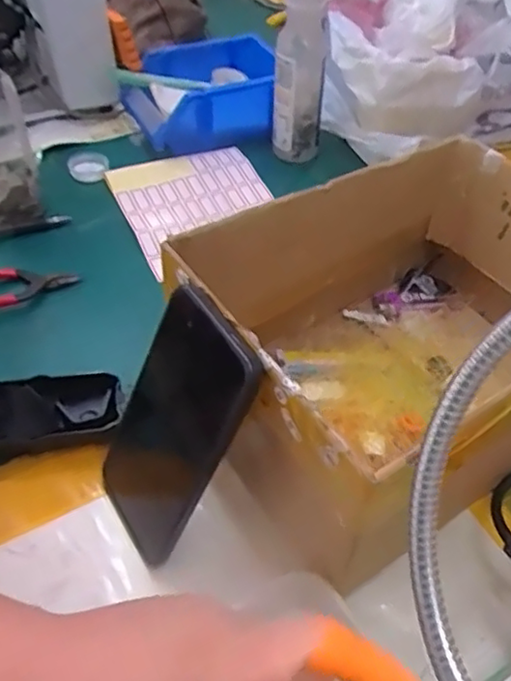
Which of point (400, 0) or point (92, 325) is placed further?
point (400, 0)

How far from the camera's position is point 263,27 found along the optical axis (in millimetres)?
1176

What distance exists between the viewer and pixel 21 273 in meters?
0.55

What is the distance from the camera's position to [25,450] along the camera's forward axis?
0.44 meters

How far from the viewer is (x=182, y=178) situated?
2.185 ft

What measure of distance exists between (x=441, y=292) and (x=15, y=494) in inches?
14.31

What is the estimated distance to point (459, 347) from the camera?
50.8 centimetres

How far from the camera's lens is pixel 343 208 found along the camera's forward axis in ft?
1.45

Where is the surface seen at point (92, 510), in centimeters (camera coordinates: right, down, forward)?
(-10.4, 10.8, 41.5)

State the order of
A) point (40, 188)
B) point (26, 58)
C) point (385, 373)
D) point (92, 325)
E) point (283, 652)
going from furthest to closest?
1. point (26, 58)
2. point (40, 188)
3. point (92, 325)
4. point (385, 373)
5. point (283, 652)

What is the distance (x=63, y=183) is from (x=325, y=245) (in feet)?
1.07

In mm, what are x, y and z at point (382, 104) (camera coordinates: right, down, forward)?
(132, -246, 636)

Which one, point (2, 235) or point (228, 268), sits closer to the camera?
point (228, 268)

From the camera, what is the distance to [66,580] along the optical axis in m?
0.38

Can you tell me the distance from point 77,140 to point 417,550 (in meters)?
0.70

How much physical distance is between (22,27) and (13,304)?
405 millimetres

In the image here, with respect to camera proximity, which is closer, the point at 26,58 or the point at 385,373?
the point at 385,373

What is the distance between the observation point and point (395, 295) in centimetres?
53.5

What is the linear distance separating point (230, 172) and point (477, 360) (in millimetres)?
605

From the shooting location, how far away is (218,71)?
78.0 cm

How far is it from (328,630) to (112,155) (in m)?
0.59

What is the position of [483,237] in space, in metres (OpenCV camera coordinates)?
(0.183, -0.082, 0.490)

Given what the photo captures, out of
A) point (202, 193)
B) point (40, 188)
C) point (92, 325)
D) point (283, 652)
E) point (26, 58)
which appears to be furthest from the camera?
point (26, 58)
